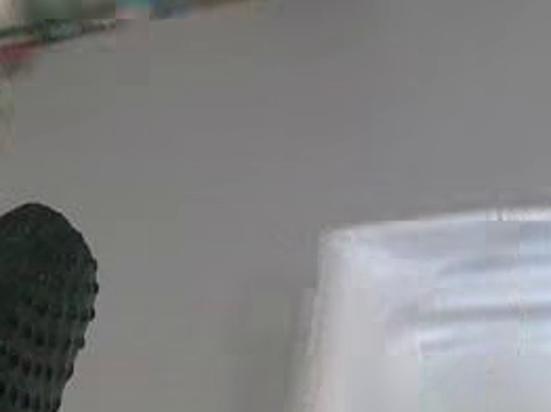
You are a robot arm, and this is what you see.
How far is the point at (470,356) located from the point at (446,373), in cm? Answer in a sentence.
From the point at (470,356) to the point at (446,373) it is 0.9 centimeters.
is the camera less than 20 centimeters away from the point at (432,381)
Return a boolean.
false
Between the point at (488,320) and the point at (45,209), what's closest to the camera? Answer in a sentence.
For the point at (488,320) versus the point at (45,209), closer to the camera is the point at (45,209).
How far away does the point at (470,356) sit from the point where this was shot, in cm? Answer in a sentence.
The depth of the point at (470,356) is 25.3 centimeters.
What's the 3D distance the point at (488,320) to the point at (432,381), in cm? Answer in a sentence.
The point at (488,320) and the point at (432,381) sit about 2.8 centimeters from each other.
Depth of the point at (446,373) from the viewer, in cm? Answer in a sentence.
The z-distance from the camera to the point at (446,373) is 24.9 centimeters.
